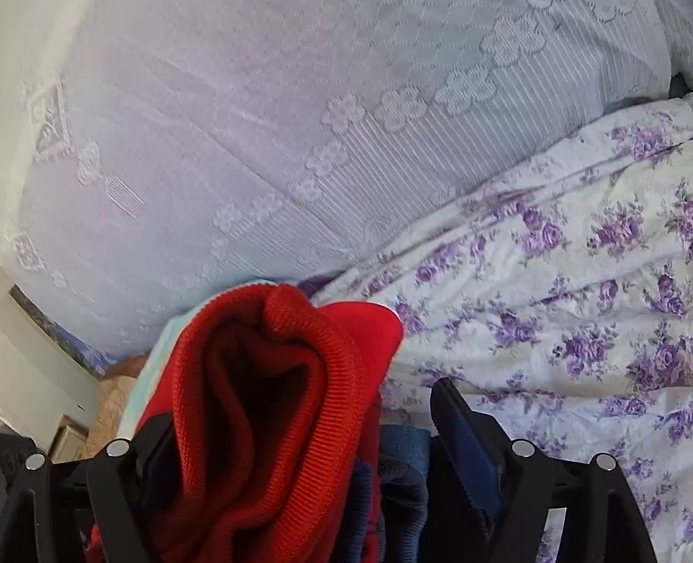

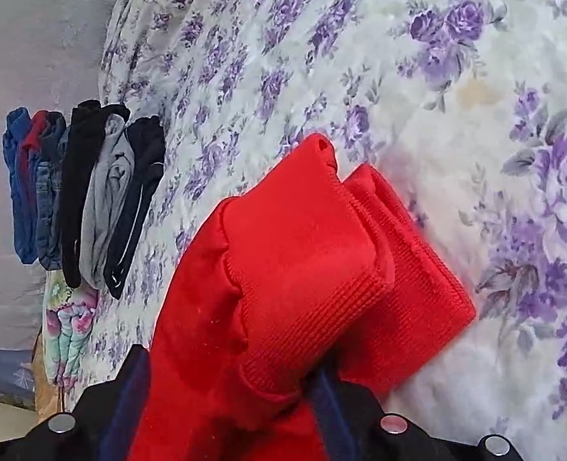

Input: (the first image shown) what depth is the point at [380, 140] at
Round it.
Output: Roughly 12 inches from the viewpoint.
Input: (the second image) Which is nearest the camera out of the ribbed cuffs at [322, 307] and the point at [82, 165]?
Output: The ribbed cuffs at [322, 307] is nearer the lens.
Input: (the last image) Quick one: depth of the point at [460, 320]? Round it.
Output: 4 inches or so.
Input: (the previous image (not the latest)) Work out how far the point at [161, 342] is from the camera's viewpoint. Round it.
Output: Around 24 inches.
